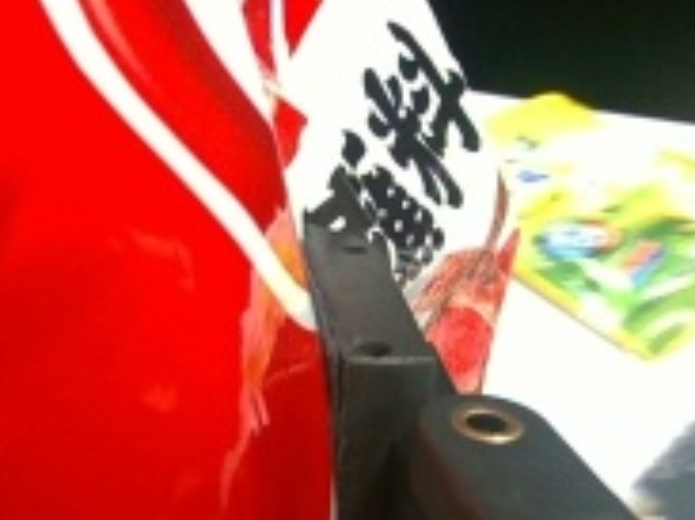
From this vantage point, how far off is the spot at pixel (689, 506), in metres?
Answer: 0.298
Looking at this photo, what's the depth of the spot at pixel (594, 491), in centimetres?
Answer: 6.9
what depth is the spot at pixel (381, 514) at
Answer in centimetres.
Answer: 8.7
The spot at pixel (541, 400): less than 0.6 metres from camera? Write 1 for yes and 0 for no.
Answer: 1
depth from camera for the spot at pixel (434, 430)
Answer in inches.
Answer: 3.0
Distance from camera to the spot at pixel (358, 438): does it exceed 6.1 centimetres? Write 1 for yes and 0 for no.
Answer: 1
